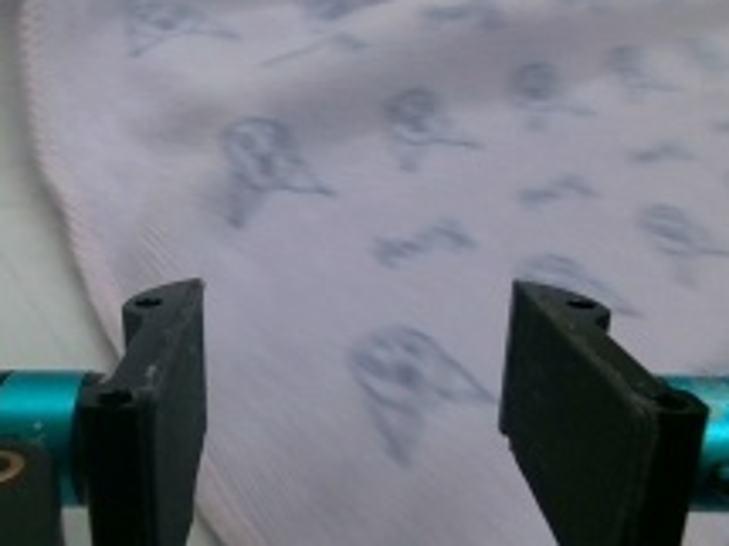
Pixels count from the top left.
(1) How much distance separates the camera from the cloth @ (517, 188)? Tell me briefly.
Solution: Depth: 205 mm.
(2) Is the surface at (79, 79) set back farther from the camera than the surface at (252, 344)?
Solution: Yes
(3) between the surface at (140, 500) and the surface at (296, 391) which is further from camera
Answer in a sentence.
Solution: The surface at (296, 391) is more distant.
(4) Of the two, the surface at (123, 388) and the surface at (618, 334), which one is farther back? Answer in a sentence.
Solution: The surface at (618, 334) is the farther one.
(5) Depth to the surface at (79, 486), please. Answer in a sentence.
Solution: The depth is 71 mm.
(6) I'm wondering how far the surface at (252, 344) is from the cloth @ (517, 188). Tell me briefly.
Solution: Roughly 102 mm in a straight line.
